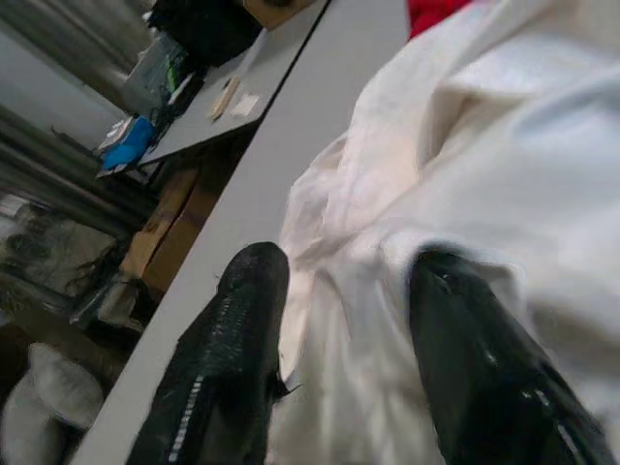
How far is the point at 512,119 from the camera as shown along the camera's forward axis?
0.368 ft

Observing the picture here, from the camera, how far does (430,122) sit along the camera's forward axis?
16.4 cm

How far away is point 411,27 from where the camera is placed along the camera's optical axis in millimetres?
288

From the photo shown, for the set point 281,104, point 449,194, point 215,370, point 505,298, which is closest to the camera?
point 215,370

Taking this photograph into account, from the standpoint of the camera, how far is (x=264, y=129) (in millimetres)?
701

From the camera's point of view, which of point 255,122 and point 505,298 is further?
point 255,122

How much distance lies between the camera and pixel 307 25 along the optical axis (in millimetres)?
841

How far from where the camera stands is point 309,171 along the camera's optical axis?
0.296 meters

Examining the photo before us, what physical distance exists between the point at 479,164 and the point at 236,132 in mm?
783

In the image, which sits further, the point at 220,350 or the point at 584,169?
the point at 584,169

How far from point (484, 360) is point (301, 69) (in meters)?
0.747

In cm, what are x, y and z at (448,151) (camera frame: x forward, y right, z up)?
(14.0, 4.8, 2.9)

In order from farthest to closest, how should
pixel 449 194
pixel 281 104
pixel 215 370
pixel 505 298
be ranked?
pixel 281 104
pixel 449 194
pixel 505 298
pixel 215 370

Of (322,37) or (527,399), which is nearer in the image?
(527,399)

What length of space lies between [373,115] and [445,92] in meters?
0.113

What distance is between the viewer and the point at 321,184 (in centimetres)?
28.0

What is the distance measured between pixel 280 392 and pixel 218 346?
2.3cm

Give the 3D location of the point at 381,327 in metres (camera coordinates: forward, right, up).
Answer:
(0.109, 0.019, -0.027)

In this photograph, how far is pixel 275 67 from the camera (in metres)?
0.844

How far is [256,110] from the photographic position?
2.619ft

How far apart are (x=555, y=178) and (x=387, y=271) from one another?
0.166 ft

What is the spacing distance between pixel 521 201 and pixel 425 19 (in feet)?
0.729

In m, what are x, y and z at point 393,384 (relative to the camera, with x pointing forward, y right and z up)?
(0.111, 0.023, -0.043)
